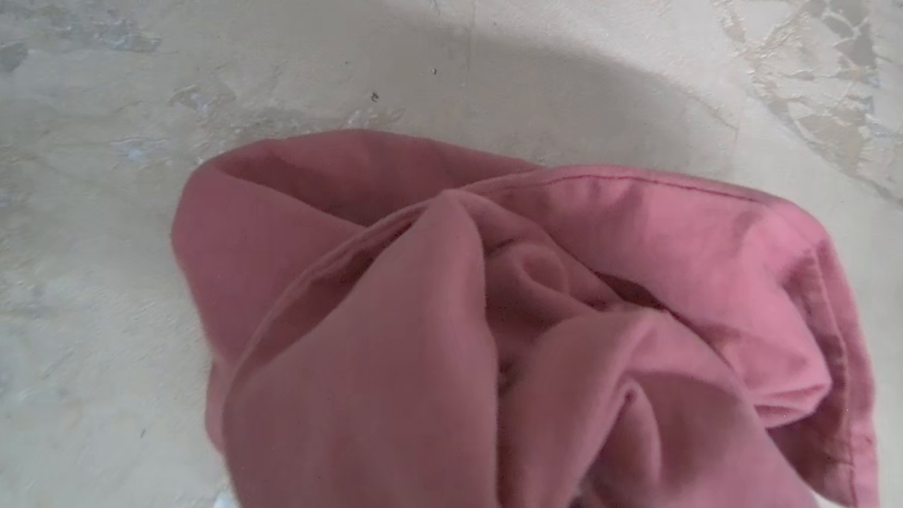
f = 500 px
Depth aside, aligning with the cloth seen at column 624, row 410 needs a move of 2.0 cm to the right and 1.7 cm up.
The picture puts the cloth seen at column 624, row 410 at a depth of 8.5 cm.
